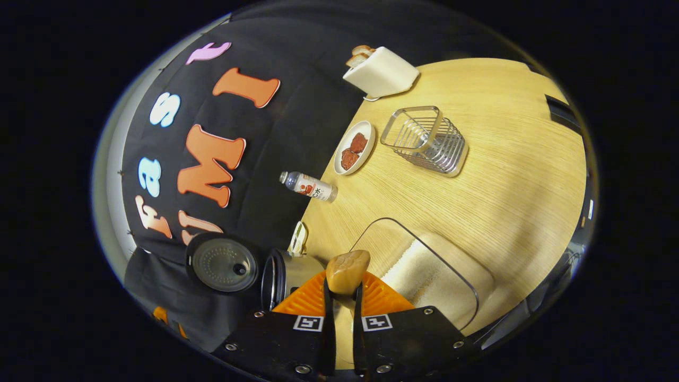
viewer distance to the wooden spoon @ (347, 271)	10.0cm.
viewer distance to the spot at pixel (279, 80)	50.7cm.
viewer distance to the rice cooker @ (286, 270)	27.7cm.
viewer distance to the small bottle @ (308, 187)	48.9cm.
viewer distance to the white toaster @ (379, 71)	30.5cm.
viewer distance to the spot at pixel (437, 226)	21.2cm.
